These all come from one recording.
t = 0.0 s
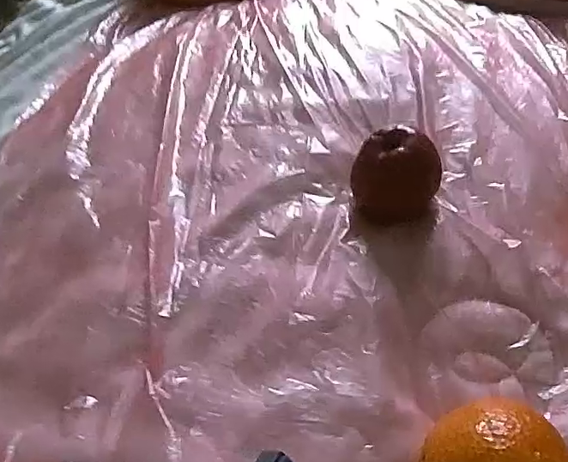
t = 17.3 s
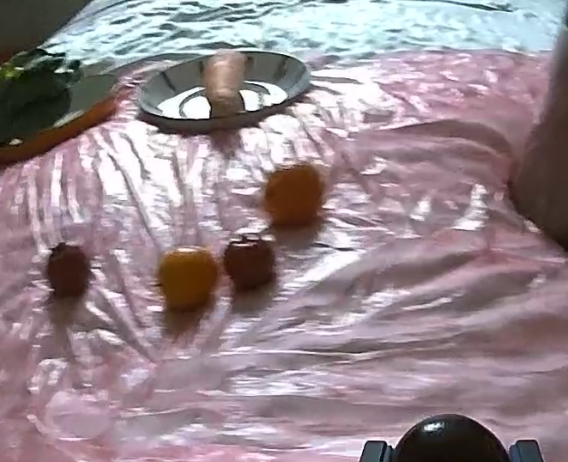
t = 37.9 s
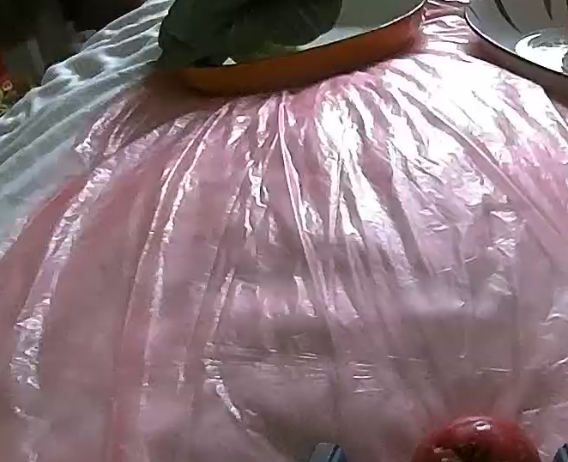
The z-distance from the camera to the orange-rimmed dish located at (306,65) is two hundred sixty-eight millimetres.
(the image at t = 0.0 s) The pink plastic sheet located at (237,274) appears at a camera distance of one hundred sixty-seven millimetres.
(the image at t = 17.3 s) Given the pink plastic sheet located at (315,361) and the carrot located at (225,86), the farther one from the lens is the carrot.
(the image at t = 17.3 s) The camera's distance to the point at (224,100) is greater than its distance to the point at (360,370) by two hundred twenty-five millimetres.
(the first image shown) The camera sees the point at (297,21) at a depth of two hundred seventy-six millimetres.
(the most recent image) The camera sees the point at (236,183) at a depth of one hundred ninety-five millimetres.
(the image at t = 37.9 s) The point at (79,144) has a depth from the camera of two hundred sixty-seven millimetres.
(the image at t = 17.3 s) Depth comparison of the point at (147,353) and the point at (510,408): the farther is the point at (147,353).
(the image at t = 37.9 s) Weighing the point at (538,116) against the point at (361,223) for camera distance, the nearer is the point at (361,223).
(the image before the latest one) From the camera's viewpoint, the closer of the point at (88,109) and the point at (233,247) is the point at (233,247).
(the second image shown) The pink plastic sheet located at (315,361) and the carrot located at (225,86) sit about three hundred sixteen millimetres from each other.
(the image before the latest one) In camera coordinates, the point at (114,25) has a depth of eight hundred seventy-three millimetres.
